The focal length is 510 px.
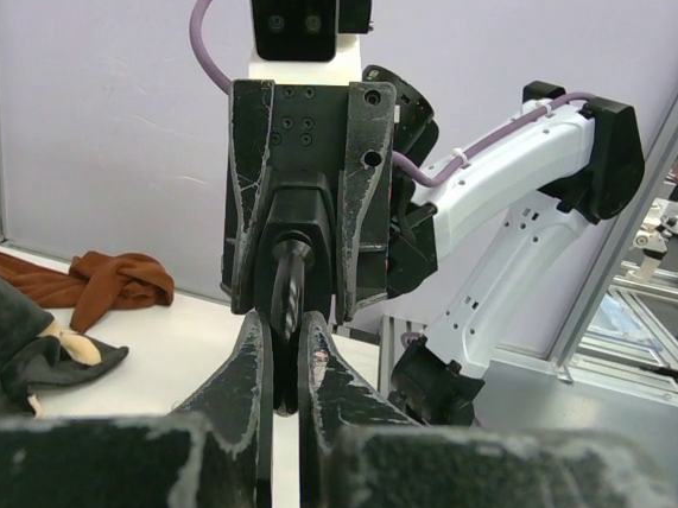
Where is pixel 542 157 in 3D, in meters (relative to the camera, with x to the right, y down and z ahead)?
(0.165, -0.079, 0.435)

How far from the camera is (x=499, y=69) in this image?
28.42 inches

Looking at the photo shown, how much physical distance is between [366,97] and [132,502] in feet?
0.731

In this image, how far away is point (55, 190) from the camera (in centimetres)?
85.1

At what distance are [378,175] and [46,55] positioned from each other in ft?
2.525

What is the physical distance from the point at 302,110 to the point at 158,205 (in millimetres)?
676

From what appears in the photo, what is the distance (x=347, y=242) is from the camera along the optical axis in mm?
189

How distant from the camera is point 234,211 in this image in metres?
0.237

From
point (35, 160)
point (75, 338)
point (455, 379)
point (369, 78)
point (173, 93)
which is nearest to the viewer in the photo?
point (369, 78)

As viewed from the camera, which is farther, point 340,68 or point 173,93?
point 173,93

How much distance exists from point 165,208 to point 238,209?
66.8cm

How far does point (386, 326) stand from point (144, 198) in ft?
1.509

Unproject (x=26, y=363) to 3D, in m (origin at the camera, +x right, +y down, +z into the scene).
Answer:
(-0.354, 0.124, 0.550)

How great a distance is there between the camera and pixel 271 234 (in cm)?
17.2

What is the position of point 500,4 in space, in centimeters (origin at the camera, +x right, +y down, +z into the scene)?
(21.0, -32.7, 69.1)

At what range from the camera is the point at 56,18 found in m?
0.741

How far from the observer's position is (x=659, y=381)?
914mm

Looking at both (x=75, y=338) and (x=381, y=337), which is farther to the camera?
(x=381, y=337)

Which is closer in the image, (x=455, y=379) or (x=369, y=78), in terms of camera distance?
(x=369, y=78)

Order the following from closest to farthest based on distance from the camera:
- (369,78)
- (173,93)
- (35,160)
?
(369,78)
(173,93)
(35,160)

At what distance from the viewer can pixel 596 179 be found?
47.1 cm

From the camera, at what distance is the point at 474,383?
53.7 cm

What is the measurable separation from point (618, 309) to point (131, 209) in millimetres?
1021
